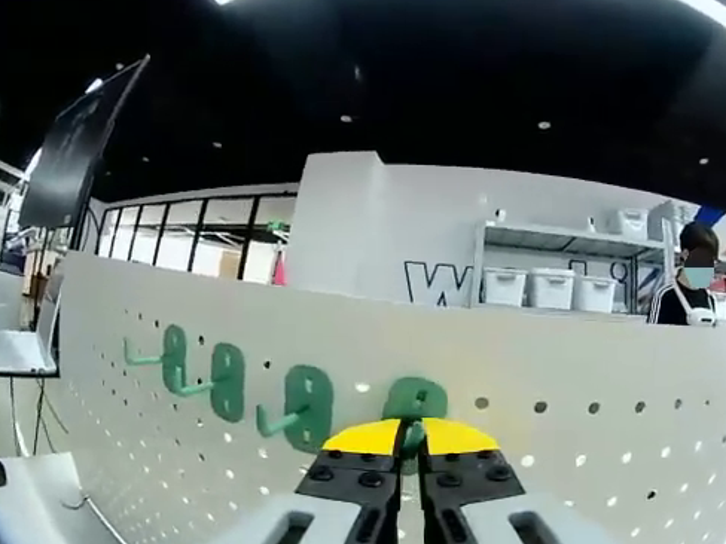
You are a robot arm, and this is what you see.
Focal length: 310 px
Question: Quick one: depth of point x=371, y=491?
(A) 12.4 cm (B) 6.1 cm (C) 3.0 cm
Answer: B

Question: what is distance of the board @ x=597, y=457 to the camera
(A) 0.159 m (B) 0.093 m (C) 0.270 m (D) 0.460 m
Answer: B

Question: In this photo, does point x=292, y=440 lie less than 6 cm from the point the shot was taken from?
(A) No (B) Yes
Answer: A

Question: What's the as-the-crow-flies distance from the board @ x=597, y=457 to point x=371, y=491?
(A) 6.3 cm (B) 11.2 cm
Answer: B

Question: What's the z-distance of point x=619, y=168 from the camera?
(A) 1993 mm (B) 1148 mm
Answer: A

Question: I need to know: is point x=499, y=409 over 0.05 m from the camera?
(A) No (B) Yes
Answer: B

